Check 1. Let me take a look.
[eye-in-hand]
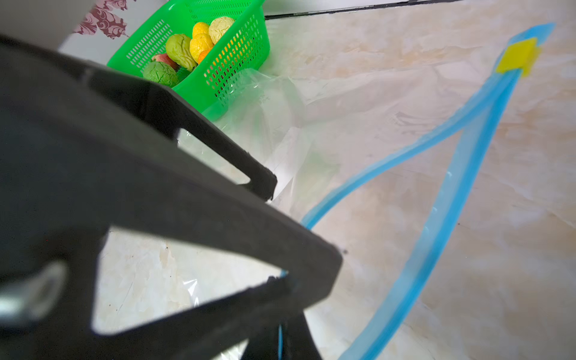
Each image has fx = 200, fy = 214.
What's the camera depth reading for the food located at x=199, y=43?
0.428 metres.
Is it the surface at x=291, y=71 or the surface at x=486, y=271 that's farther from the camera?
The surface at x=291, y=71.
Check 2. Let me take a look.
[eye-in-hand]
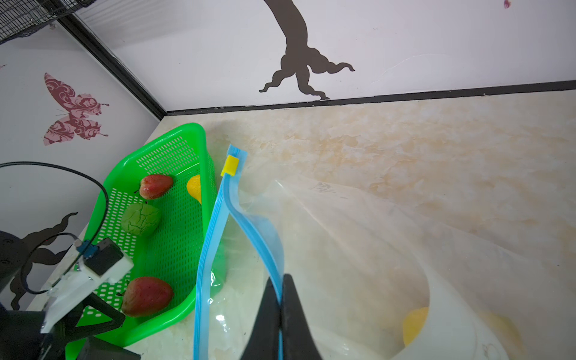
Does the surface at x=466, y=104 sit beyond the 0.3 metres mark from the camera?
Yes.
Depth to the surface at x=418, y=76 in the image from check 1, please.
0.250 metres.
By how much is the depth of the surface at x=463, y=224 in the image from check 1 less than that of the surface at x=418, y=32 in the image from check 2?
0.197 metres.
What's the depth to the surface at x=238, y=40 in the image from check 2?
0.482 metres.
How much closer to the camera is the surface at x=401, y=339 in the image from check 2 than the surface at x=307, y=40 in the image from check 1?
0.135 metres.
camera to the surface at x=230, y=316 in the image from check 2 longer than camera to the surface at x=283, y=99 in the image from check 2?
No.
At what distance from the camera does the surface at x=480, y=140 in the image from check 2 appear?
0.323 metres.
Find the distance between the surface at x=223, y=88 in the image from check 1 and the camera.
0.334 metres.
